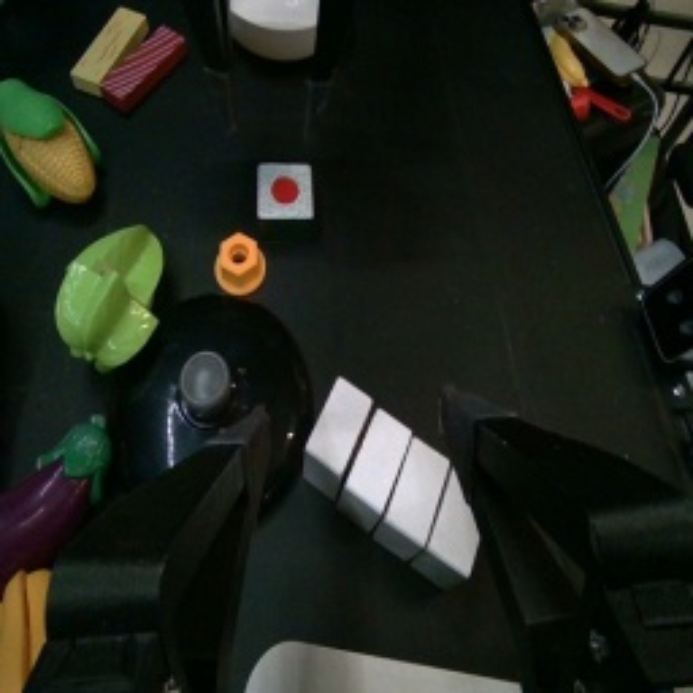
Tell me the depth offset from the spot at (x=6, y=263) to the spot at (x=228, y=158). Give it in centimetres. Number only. 5.2
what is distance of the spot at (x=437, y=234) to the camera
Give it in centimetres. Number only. 29.9
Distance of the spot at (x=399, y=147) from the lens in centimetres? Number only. 32.8
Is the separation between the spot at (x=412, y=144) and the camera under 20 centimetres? nope
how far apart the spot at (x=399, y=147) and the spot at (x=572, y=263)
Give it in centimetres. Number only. 14.3
